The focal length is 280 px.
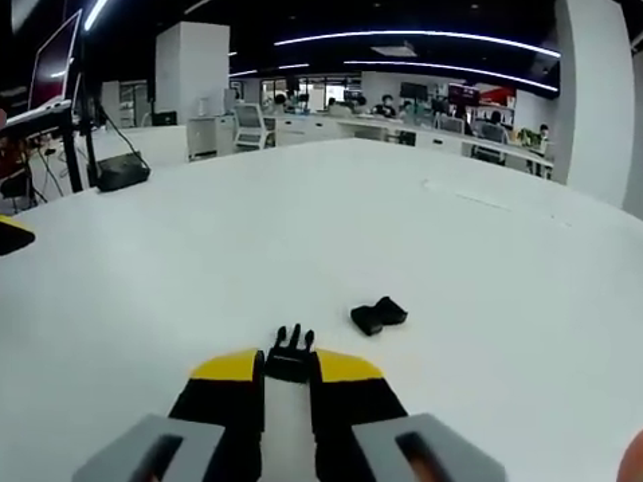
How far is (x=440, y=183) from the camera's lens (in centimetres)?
45.0

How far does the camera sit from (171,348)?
0.386 feet

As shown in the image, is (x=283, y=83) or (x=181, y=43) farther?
(x=283, y=83)

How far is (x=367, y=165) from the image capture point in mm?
527

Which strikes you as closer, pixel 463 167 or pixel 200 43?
pixel 463 167

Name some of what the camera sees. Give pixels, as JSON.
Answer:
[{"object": "monitor", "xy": [55, 59]}]

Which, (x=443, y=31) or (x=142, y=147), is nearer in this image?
(x=142, y=147)

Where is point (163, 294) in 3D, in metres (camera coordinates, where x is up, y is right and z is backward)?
(-0.035, -0.097, -0.153)

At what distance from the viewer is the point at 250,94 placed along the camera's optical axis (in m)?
4.78

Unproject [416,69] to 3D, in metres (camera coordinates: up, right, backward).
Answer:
(3.145, 1.874, -4.325)

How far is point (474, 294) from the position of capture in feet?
0.56

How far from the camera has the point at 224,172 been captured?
1.396 ft

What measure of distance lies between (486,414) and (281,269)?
15.4 centimetres

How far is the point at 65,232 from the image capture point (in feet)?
0.69

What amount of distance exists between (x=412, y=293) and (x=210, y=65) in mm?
4578

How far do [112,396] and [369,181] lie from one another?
0.41 m

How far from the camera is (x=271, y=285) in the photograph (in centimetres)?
17.3

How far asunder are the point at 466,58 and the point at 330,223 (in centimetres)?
540.1
